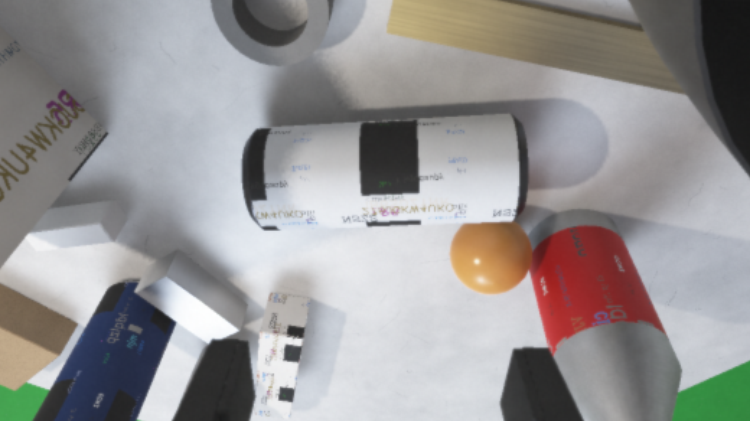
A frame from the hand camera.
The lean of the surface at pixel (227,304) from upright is 0 deg.
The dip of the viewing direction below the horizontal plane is 50 deg.
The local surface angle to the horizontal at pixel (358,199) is 10 deg.
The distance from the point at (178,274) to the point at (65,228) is 6.9 centimeters.
